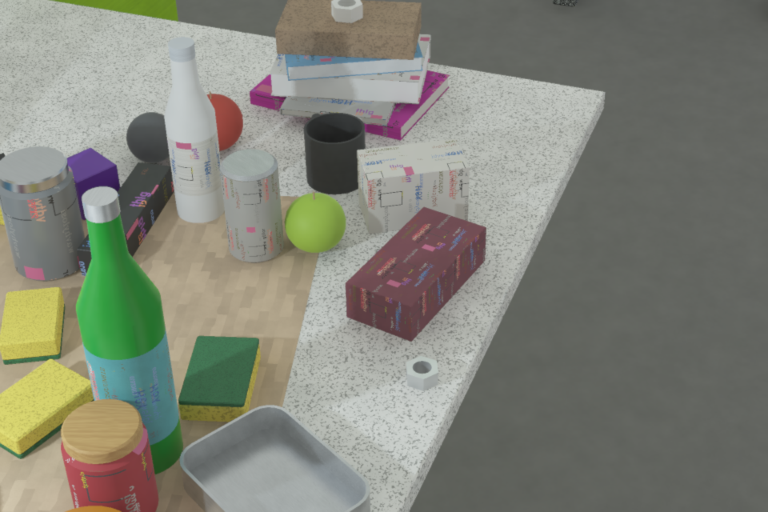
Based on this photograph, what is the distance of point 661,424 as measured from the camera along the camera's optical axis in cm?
237.8

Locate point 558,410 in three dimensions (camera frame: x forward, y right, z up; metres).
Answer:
(2.413, 0.328, -0.290)

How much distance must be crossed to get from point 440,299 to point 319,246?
16.6cm

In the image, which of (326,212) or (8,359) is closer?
(8,359)

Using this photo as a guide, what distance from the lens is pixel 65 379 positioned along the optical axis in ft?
4.30

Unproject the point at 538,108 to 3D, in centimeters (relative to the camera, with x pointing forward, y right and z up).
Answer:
(179.3, 21.7, 20.7)

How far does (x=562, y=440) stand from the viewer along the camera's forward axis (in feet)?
7.71

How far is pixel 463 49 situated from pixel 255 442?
2473mm

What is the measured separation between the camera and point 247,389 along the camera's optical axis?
1.30 meters

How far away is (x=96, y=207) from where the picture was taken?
1.08m

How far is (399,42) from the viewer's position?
1.72 m

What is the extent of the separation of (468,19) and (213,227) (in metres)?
2.31

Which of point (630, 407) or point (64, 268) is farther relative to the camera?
point (630, 407)

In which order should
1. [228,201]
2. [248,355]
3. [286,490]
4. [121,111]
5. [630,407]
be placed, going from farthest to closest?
[630,407]
[121,111]
[228,201]
[248,355]
[286,490]

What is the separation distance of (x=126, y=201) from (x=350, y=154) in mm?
281

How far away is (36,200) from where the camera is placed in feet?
4.65

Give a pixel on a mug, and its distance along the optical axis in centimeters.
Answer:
[336,158], 159.5 centimeters

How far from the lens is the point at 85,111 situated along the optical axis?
180.7cm
